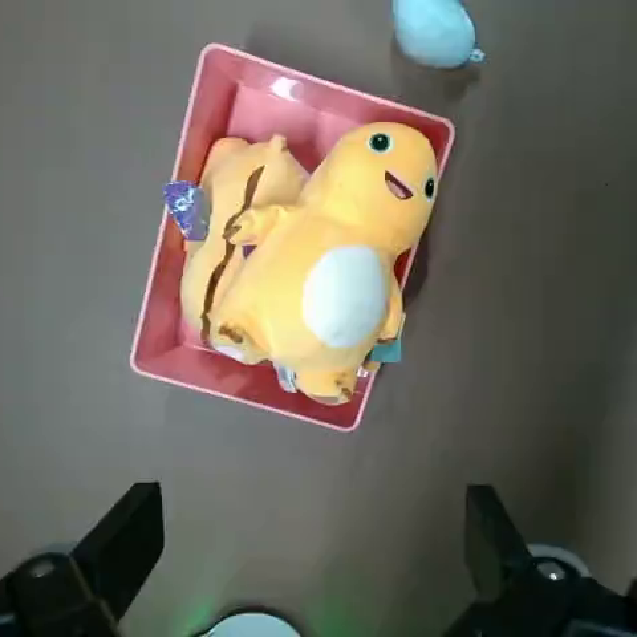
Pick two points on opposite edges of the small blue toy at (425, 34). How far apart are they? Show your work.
Real span: about 8.0 cm
Edges: (394, 34), (475, 34)
Span in the image = 475 - 394 = 81 px
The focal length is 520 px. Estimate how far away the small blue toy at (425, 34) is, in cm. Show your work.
Distance from the camera = focal length * real span / span in the image = 520 * 8.0 / 81 = 51.4 cm
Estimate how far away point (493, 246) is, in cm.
59.6
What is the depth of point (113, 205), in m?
0.58
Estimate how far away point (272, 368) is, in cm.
60.4
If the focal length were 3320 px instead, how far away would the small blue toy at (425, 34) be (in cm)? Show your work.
Distance from the camera = focal length * real span / span in the image = 3320 * 8.0 / 81 = 327.9 cm
